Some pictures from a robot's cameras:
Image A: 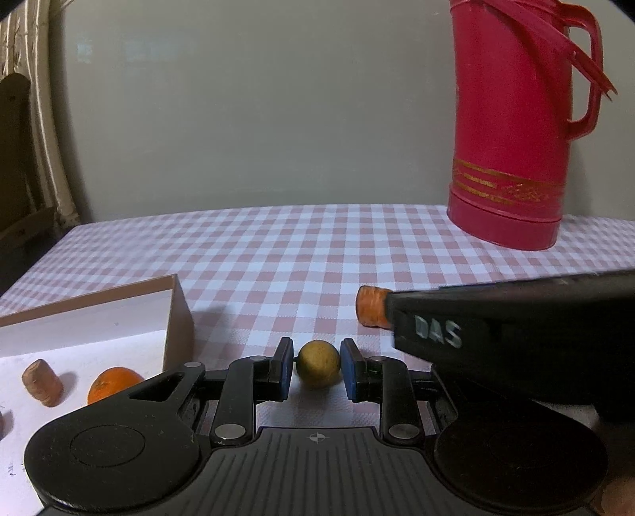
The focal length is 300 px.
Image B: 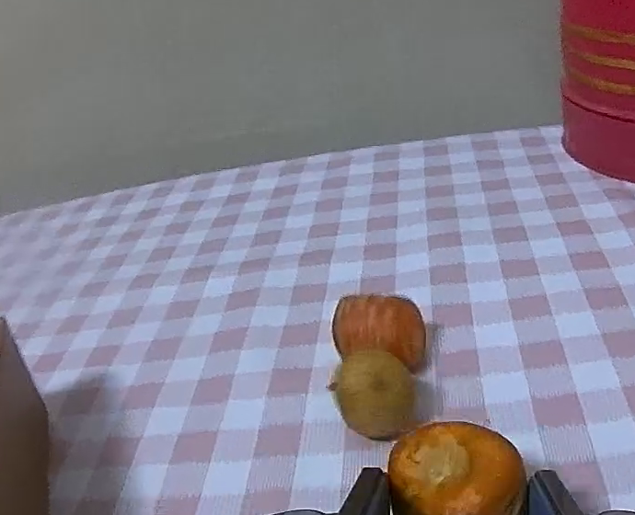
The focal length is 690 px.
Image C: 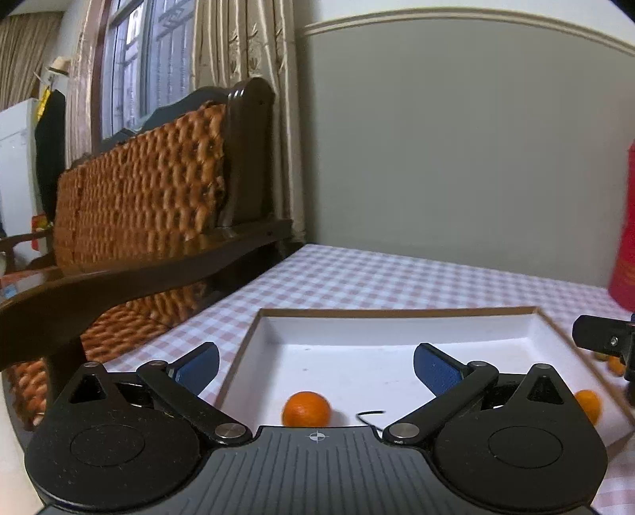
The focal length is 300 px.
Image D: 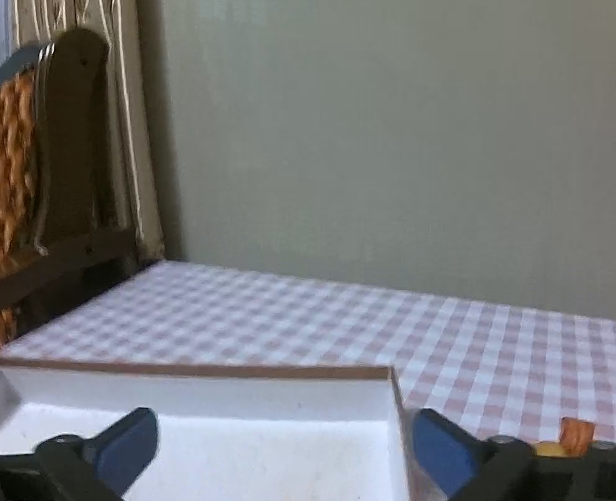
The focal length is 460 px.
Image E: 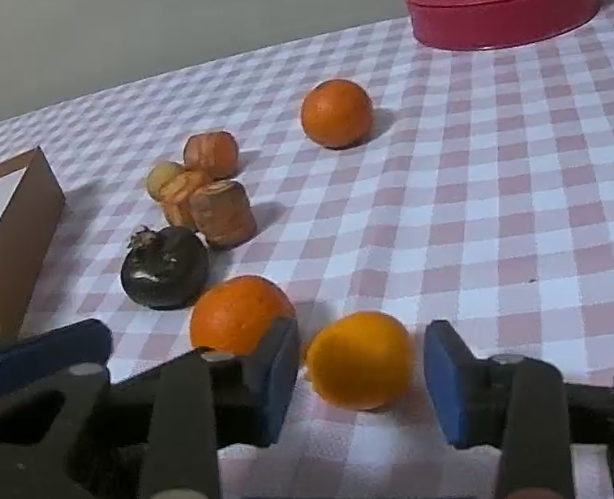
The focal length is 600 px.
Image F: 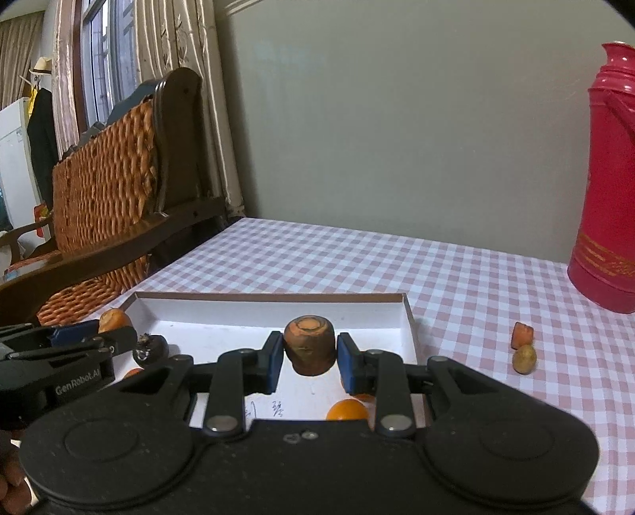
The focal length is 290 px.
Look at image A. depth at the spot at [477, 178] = 27.0cm
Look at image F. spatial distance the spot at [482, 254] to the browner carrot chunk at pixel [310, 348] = 40.5cm
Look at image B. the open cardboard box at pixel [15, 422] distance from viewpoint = 20.5cm
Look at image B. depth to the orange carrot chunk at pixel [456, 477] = 13.7cm
